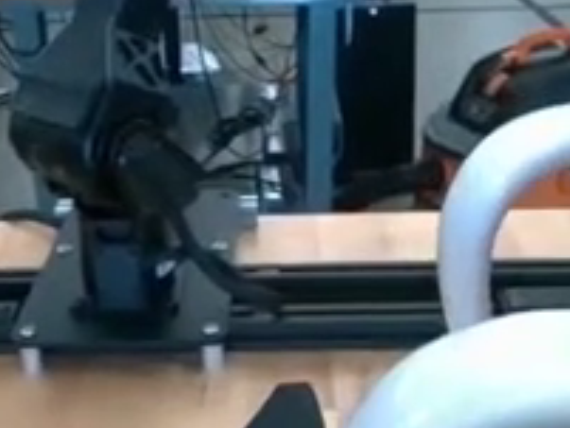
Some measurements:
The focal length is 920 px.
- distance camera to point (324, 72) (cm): 184.9
